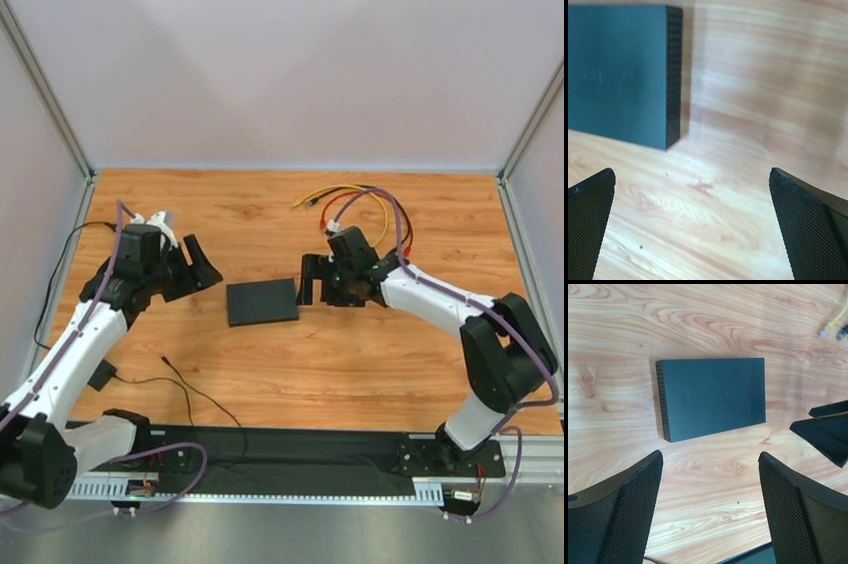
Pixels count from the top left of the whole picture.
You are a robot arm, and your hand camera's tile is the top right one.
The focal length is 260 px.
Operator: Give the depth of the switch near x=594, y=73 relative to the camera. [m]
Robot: 0.189 metres.
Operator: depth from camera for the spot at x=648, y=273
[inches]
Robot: 11.2 inches.
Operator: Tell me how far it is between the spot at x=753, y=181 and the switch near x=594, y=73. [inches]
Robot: 5.8 inches.
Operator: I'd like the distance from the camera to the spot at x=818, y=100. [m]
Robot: 0.169 metres.
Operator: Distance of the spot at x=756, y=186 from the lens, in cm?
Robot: 20.4 centimetres.
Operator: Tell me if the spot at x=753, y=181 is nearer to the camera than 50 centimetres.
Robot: Yes.
